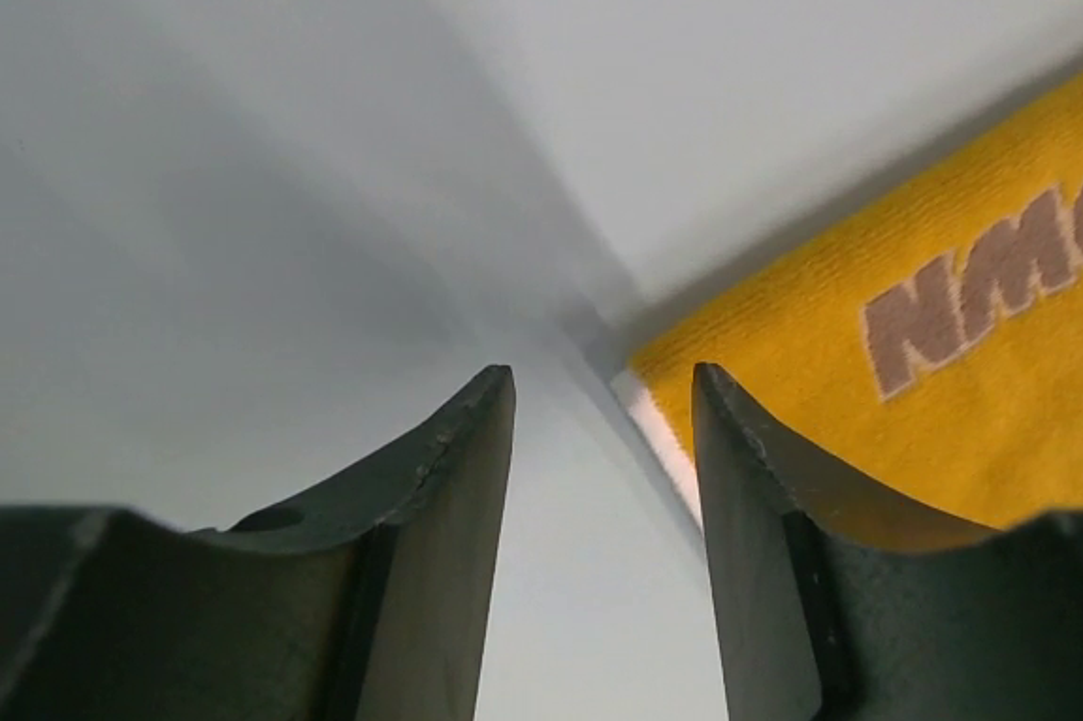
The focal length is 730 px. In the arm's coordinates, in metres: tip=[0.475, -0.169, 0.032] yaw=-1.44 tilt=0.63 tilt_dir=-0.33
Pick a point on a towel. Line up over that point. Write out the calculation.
Towel: pixel (986, 339)
Where the gripper would land: (569, 339)
Error right in the picture ≈ 0.121 m
Error up in the picture ≈ -0.017 m
Picture right, in the arm's axes = (cos(yaw), sin(yaw)) = (cos(-1.44), sin(-1.44)) = (0.130, -0.991)
Picture up, in the arm's axes = (-sin(yaw), cos(yaw)) = (0.991, 0.130)
Move = error right × picture right + error up × picture up = 0.121 × (0.130, -0.991) + (-0.017) × (0.991, 0.130) = (-0.001, -0.122) m
New position = tip + move = (0.475, -0.169) + (-0.001, -0.122) = (0.474, -0.291) m
Length of the move = √((-0.001)² + (-0.122)²) = 0.122 m
Lined up before the move (within 0.02 m)? 0.122 ≥ 0.02, so no
